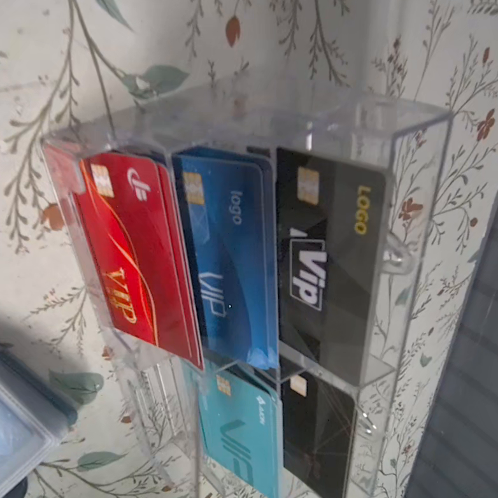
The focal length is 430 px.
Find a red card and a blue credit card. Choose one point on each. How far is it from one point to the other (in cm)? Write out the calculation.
Red card: pixel (127, 202), depth ≈ 15.5 cm
Blue credit card: pixel (224, 181), depth ≈ 14.1 cm
Offset in the image plane ≈ 3.4 cm
Depth offset = 15.5 - 14.1 = 1.4 cm
Total distance = √(offset in the image plane² + depth offset²) = √(3.4² + 1.4²) = 3.7 cm
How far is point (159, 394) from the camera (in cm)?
26.4
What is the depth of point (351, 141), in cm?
12.8
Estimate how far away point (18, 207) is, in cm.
17.3
